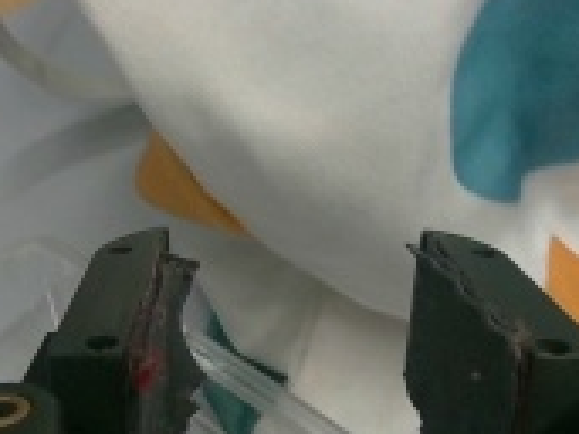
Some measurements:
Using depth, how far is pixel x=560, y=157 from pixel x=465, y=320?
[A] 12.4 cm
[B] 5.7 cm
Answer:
A
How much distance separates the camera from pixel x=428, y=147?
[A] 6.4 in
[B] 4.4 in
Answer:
A
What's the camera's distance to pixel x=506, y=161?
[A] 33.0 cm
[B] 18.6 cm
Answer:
B
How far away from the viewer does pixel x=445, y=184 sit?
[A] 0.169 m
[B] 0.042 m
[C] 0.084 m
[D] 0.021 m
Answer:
A
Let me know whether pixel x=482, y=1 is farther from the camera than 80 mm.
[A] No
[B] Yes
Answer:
B
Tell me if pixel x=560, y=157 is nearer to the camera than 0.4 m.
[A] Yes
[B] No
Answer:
A
